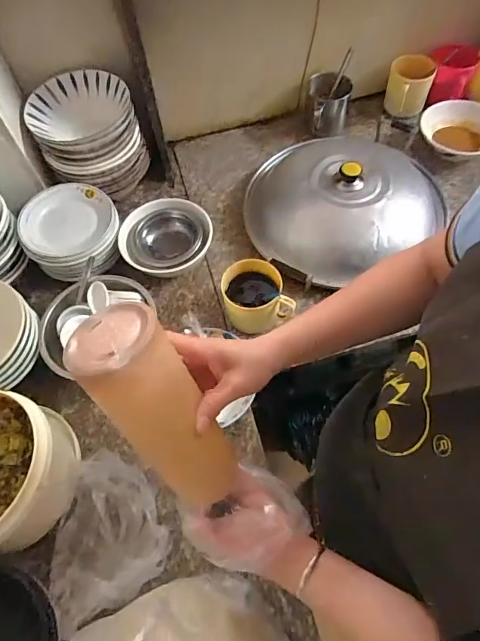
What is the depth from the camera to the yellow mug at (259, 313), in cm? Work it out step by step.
Edges: (235, 262), (271, 330)
Physical size across the line of sight ≈ 13.2 cm
Apparent size = √((271 - 235)² + (330 - 262)²) = 77 px
Focal length ≈ 420 px
Depth = focal length · physical size / apparent size = 420 · 13.2 / 77 = 72.0 cm
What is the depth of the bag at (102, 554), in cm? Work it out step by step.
Edges: (131, 464), (67, 637)
Physical size across the line of sight ≈ 25.7 cm
Apparent size = √((131 - 67)² + (637 - 464)²) = 184 px
Depth = focal length · physical size / apparent size = 420 · 25.7 / 184 = 58.7 cm
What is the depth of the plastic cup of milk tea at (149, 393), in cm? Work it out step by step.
Edges: (93, 315), (205, 509)
Physical size across the line of sight ≈ 19.4 cm
Apparent size = √((205 - 93)² + (509 - 315)²) = 224 px
Depth = focal length · physical size / apparent size = 420 · 19.4 / 224 = 36.4 cm
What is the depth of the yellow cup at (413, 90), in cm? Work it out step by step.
Edges: (410, 54), (410, 118)
Physical size across the line of sight ≈ 14.9 cm
Apparent size = 118 - 54 = 64 px
Depth = focal length · physical size / apparent size = 420 · 14.9 / 64 = 97.8 cm
